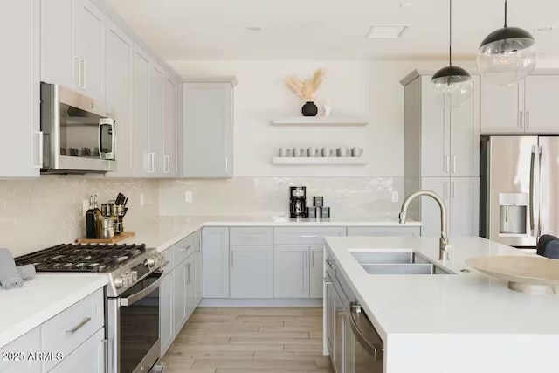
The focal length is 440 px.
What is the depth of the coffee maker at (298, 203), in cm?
482.4
